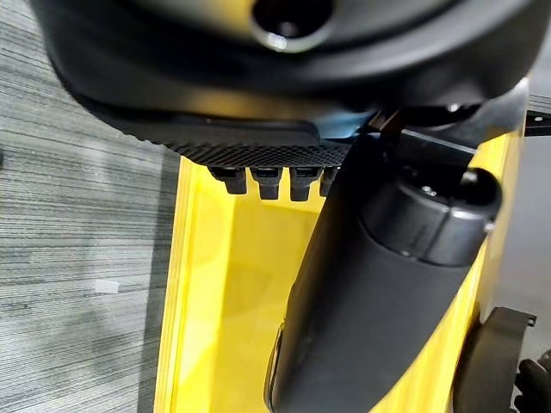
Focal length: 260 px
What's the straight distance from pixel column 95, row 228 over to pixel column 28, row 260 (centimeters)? Just about 11.0 cm.
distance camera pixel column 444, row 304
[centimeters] Maybe 6.7 cm.
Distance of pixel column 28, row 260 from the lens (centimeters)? I'd say 44.8 cm.
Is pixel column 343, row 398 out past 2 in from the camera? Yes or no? yes
